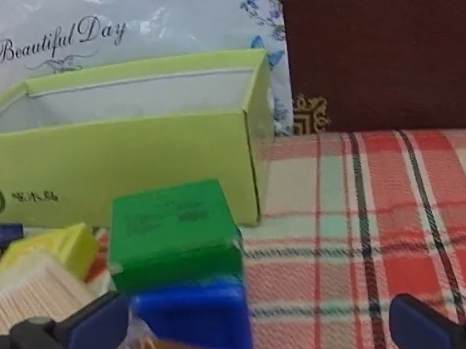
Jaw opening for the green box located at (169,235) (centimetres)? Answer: I'd put it at 6.0 centimetres.
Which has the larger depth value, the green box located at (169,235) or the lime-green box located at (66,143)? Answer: The lime-green box is further away.
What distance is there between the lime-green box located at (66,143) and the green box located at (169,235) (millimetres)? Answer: That's roughly 141 millimetres.
